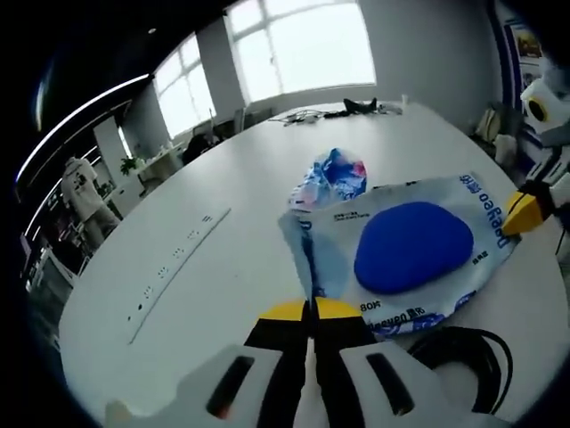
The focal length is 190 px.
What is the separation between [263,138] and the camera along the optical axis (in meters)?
0.712

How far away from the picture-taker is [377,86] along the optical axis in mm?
1548

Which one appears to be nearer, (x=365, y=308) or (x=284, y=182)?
(x=365, y=308)

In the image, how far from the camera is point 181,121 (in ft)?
9.004

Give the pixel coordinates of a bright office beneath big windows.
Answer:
(303,45)

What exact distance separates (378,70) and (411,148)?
5.963 ft

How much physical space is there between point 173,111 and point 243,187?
393.7 centimetres

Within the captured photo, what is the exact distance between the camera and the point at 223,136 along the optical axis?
2251mm

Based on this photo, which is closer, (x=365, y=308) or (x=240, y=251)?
(x=365, y=308)

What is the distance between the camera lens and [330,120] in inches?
29.26

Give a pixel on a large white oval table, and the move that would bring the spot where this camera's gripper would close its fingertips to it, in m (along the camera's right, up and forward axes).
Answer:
(240, 205), offset (-0.107, 0.076, 0.194)

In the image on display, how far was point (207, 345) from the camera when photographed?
13.5 cm

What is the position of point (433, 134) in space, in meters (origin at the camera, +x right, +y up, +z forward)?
(0.413, 0.274, 0.451)

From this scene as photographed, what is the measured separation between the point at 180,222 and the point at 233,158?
331mm

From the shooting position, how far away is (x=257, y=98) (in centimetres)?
214.7

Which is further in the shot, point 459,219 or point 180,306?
point 180,306

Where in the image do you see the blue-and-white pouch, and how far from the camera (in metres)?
(411, 250), 0.129 metres

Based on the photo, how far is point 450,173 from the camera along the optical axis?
0.881 feet

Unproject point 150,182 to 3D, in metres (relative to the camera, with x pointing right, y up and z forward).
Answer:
(-3.509, 0.870, 3.223)

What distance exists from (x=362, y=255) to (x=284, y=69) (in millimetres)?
2505
